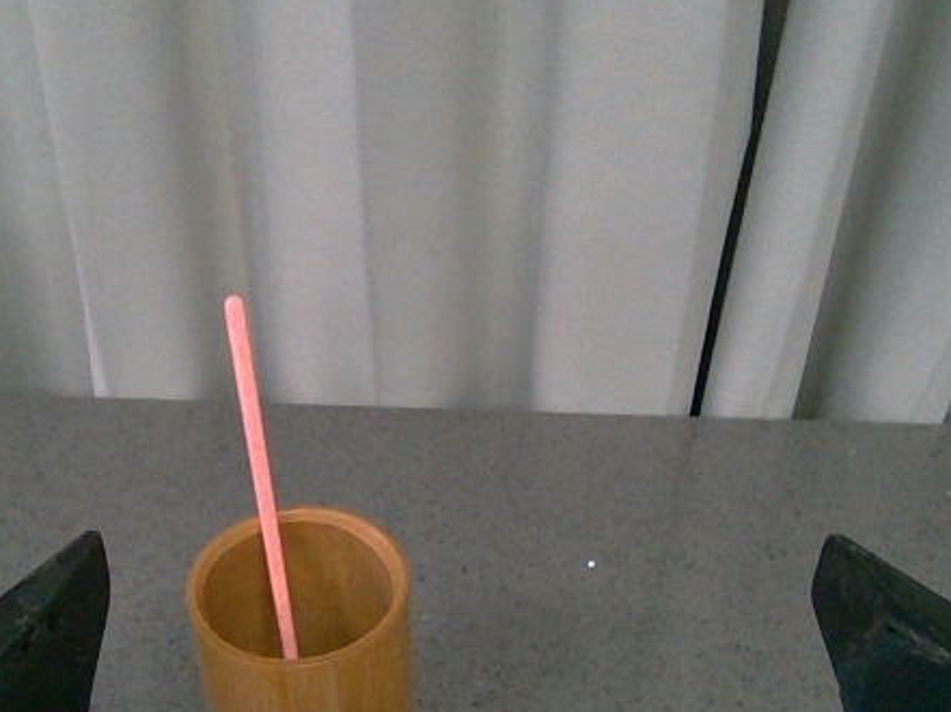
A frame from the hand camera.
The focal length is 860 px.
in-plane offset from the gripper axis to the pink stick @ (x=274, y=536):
0.047 meters to the left, 0.154 meters down.
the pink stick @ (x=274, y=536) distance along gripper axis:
0.179 meters.
